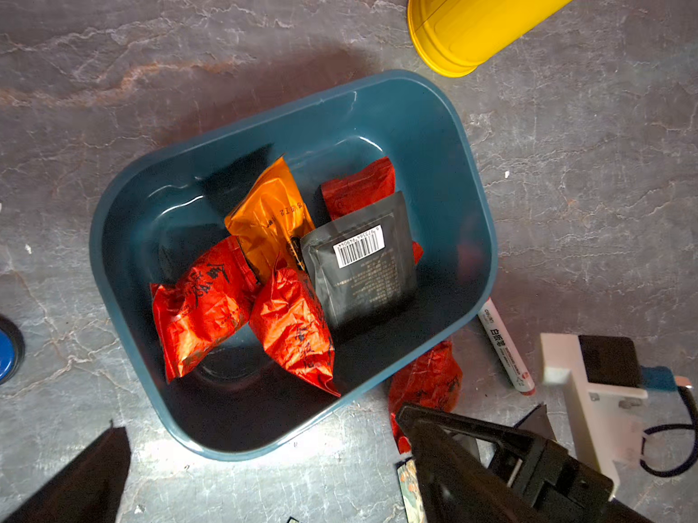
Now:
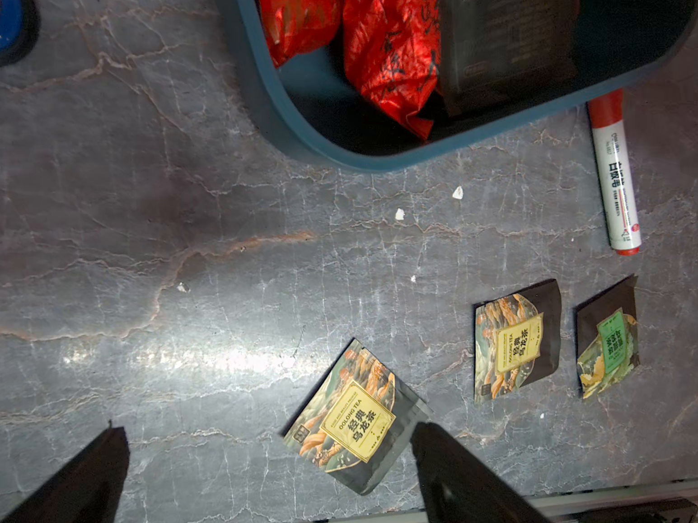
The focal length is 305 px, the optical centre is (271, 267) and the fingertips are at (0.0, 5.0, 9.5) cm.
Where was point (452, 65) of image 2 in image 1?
[332, 316]
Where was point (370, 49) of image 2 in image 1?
[286, 338]
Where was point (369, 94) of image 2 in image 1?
[291, 369]
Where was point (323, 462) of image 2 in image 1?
out of view
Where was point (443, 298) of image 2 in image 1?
[367, 465]
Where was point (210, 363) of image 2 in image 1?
out of view
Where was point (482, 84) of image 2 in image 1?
[358, 324]
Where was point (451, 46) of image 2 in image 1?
[329, 308]
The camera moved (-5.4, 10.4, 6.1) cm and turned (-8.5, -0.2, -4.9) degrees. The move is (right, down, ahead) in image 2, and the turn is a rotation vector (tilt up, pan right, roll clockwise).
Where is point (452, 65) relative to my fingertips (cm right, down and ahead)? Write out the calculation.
In image 1: (332, 316)
Lens distortion: small, but non-square pixels can throw off triangulation
Depth by eye ~ 15.4 cm
Right of the camera ~ 9.2 cm
Down from the camera ~ -9.6 cm
Offset = (right, down, depth) - fingertips = (9.2, -9.6, 15.4) - (0.0, 5.0, 9.5) = (9.2, -14.6, 5.9) cm
Between the fingers? no
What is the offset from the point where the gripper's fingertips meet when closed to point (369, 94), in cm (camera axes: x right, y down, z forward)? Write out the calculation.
In image 1: (291, 369)
Lens distortion: small, but non-square pixels can throw off triangulation
Depth by eye ~ 14.1 cm
Right of the camera ~ 4.5 cm
Down from the camera ~ -7.5 cm
Offset = (right, down, depth) - fingertips = (4.5, -7.5, 14.1) - (0.0, 5.0, 9.5) = (4.5, -12.5, 4.6) cm
Between the fingers? no
